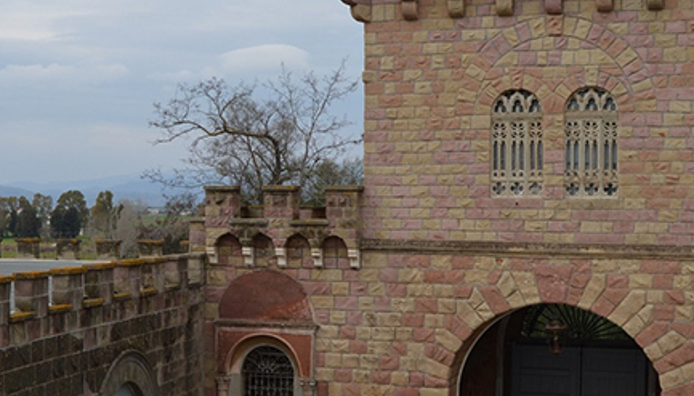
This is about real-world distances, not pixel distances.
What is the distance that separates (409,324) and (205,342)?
2978mm

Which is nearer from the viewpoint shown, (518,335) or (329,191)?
(329,191)

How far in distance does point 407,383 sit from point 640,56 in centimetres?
537

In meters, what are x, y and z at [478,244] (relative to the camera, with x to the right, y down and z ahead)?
(1.77, 0.64, 15.50)

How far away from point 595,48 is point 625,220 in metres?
2.31

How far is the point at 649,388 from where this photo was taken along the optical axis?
1970cm

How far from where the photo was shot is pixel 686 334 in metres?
15.0

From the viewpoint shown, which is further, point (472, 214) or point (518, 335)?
point (518, 335)

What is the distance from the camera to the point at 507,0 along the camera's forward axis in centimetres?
1539

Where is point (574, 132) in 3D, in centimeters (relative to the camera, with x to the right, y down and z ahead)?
(302, -88, 1543)

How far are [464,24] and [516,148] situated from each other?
6.05ft

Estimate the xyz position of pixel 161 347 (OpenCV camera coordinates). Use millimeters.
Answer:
(-2477, 1991, 14616)

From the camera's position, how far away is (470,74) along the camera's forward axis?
15614 mm

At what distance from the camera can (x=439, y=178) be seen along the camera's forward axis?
15648 millimetres

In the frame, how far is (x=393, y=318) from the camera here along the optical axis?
1574cm

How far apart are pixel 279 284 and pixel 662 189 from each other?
17.4 feet

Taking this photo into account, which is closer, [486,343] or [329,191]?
[329,191]

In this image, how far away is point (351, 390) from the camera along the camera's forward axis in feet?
51.9

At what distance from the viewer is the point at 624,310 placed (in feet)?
49.7

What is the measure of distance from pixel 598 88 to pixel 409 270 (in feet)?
11.5

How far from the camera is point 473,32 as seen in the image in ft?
51.2
